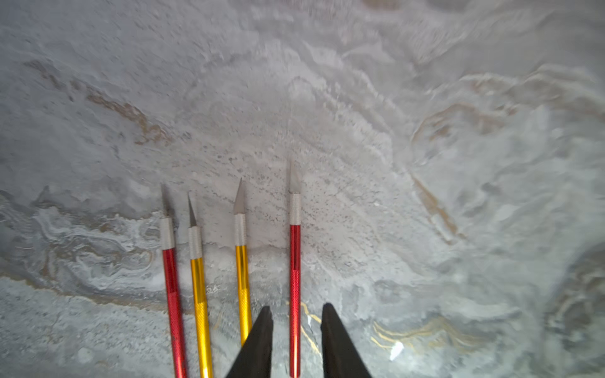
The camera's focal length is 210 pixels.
If I'm looking through this camera, how far away is the surface at (429, 304)? 14.4 cm.
Is the surface at (207, 263) more distant from the camera than 20 cm? No.
is the surface at (489, 36) closer than 30 cm to the camera Yes.
